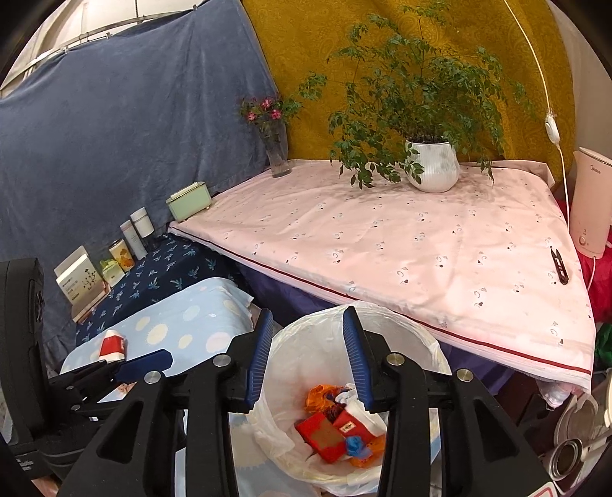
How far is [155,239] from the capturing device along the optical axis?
97.7cm

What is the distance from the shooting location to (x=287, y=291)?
2.690ft

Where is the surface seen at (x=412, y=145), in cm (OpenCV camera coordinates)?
(25.9, -27.6, 49.9)

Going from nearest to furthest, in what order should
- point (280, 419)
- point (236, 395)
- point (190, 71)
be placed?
point (236, 395)
point (280, 419)
point (190, 71)

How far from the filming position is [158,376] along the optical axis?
6.5 cm

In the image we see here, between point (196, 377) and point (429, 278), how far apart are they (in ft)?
1.096

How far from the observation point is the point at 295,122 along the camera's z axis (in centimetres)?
102.9

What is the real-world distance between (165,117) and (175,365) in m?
1.036

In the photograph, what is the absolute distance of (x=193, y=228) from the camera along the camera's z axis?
771mm

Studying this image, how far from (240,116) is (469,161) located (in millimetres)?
1062

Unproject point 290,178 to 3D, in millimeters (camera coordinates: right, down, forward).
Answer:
(-74, -341, 989)

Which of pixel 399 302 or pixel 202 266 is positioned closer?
pixel 399 302

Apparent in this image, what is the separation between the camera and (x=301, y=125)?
1023mm

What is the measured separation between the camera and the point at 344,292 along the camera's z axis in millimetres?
359

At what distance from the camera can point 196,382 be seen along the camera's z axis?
0.064 m

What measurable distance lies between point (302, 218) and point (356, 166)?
0.191 metres

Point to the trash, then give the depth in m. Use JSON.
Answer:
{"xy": [334, 433], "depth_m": 0.296}

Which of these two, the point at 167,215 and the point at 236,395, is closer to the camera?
the point at 236,395
